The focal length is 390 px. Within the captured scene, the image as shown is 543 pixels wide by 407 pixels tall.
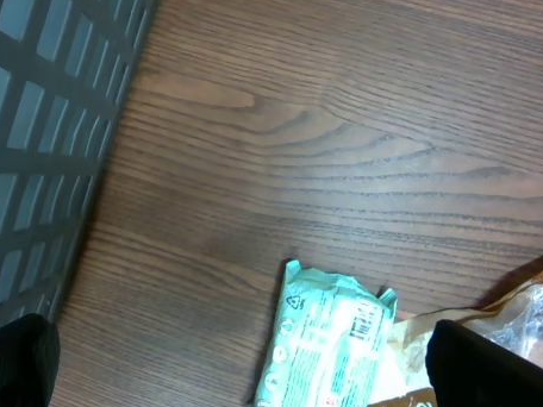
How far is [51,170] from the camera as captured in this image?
0.574ft

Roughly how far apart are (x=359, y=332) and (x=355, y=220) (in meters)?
0.077

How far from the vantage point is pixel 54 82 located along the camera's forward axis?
0.152 metres

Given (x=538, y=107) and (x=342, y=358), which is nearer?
(x=342, y=358)

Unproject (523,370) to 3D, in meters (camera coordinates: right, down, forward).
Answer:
(0.044, 0.029, 0.072)

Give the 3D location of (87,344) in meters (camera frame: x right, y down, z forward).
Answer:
(-0.141, 0.108, 0.285)

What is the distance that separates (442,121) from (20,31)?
0.262 metres

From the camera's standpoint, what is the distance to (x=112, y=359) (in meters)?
0.286

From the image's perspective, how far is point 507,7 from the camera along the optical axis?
283 mm

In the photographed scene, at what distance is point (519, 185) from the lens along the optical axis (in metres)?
0.286

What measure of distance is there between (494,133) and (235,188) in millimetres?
187

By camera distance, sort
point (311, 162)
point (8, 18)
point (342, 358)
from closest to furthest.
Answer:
1. point (8, 18)
2. point (342, 358)
3. point (311, 162)

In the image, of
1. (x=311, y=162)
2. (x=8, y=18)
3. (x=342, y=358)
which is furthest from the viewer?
(x=311, y=162)

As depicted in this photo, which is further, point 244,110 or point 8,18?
point 244,110

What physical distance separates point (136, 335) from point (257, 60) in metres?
0.224

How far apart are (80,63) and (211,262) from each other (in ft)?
0.536

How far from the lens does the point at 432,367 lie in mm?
97

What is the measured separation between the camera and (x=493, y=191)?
0.939ft

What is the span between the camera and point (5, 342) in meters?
0.074

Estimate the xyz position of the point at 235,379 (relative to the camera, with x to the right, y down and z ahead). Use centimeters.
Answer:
(-2.8, 13.1, 28.8)

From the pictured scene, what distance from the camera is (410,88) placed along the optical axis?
28.4cm

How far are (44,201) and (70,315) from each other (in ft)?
0.473

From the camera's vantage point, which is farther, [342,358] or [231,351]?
[231,351]
